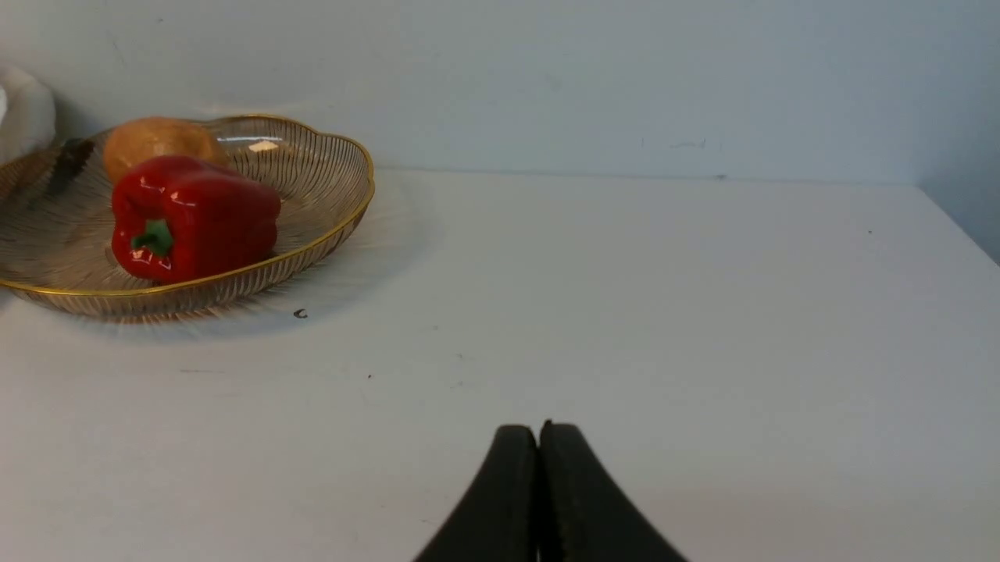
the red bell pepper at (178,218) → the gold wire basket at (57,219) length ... 0.146 m
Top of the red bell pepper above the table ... 0.067 m
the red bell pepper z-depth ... 0.363 m
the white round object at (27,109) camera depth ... 0.472 m
